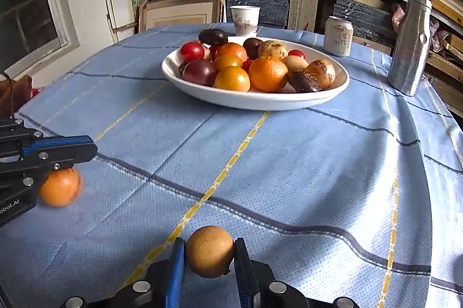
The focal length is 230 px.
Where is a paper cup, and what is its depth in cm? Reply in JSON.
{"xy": [244, 17], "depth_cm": 41.8}
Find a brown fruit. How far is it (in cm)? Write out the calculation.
Location: (210, 246)
Edge pixels: (209, 225), (209, 278)
Span in pixels = 278 - 225 = 53 px
True span ≈ 2.8 cm
Depth = focal length · true span / span in pixels = 230 · 2.8 / 53 = 12.2 cm
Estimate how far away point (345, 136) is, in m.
0.20
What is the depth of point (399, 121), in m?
0.22
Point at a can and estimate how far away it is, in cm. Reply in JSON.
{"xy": [338, 30], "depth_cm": 33.4}
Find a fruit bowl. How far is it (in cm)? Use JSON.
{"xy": [287, 99], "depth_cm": 18.8}
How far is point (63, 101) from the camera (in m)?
0.33
